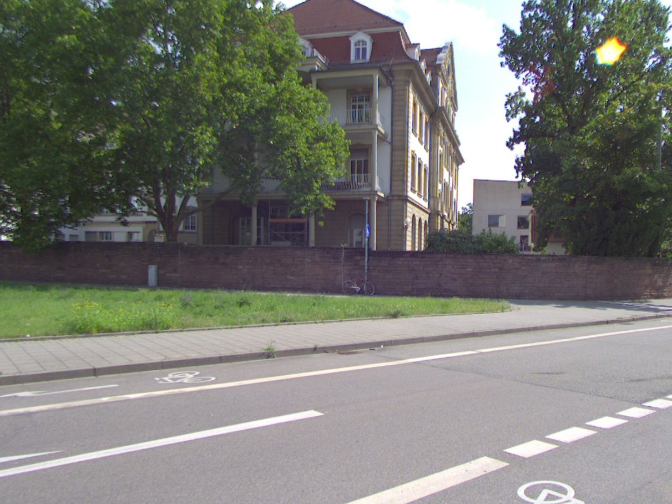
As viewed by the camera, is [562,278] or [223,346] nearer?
[223,346]

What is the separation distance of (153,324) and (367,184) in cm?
2997

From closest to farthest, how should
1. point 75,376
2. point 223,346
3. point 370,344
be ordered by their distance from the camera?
point 75,376 < point 223,346 < point 370,344

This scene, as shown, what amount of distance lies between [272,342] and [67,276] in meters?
27.1

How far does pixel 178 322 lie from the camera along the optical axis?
12366mm

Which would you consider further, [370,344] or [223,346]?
[370,344]

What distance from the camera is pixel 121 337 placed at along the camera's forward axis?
1093 cm

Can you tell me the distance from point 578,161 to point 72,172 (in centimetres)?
2683

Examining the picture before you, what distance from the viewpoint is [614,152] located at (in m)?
30.2

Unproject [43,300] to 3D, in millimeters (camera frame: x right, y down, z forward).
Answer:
(-8994, 1448, 17436)

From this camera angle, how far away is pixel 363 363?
9.27m

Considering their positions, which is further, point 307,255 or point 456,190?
point 456,190

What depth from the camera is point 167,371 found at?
8.54 metres

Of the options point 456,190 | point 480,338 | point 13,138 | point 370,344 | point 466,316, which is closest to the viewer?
point 370,344

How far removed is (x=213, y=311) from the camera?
1543 cm

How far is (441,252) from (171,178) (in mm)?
13359

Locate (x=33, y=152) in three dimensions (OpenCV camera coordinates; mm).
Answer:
(-13770, -4343, 26139)

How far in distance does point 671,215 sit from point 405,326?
72.8ft

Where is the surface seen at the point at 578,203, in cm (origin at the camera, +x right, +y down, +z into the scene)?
(1373, -261, 3062)

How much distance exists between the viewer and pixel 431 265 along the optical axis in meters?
27.3

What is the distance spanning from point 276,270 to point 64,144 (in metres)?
11.3

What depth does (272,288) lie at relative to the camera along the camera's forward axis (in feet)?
93.8

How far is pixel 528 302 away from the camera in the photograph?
24272 mm
